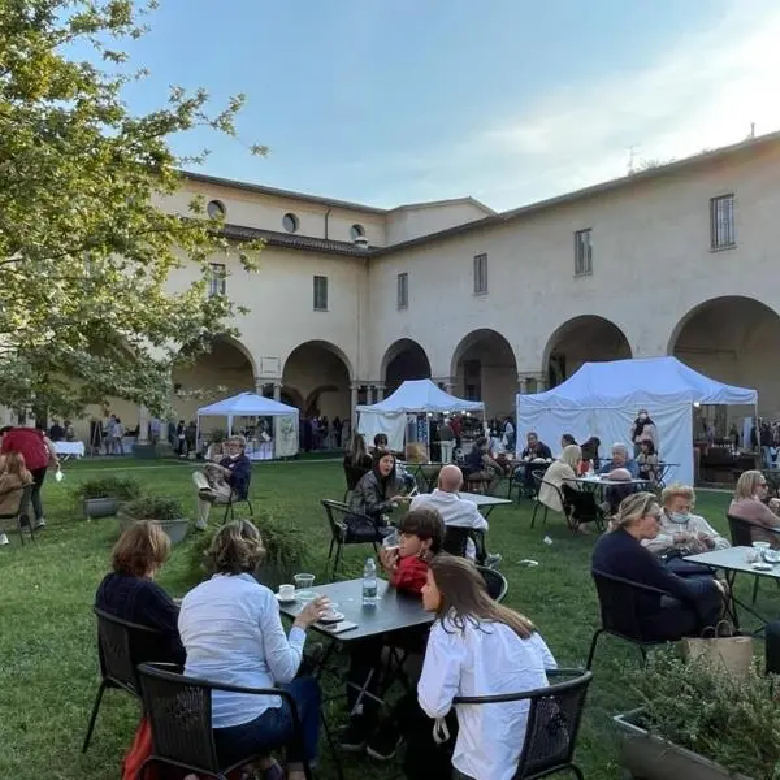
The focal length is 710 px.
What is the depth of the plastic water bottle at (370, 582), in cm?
371.3
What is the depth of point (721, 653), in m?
3.445
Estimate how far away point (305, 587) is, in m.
3.891
